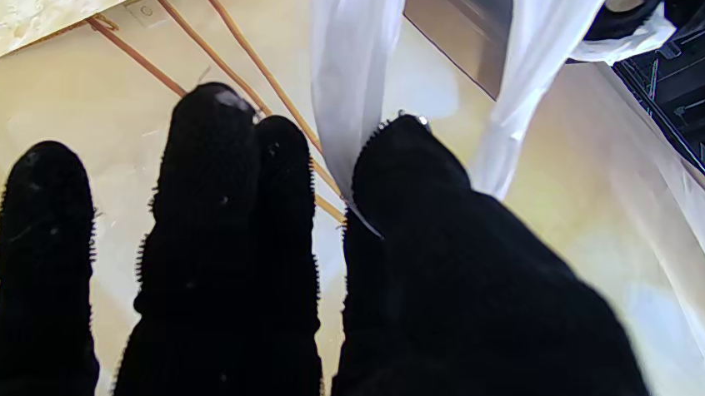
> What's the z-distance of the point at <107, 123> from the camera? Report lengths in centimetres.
42.9 cm
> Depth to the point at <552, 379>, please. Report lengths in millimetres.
61 mm
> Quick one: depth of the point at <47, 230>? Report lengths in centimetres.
8.8 cm
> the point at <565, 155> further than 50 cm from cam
yep
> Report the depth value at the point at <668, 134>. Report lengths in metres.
1.041 m
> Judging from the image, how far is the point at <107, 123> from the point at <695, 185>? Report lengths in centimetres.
110.2 cm
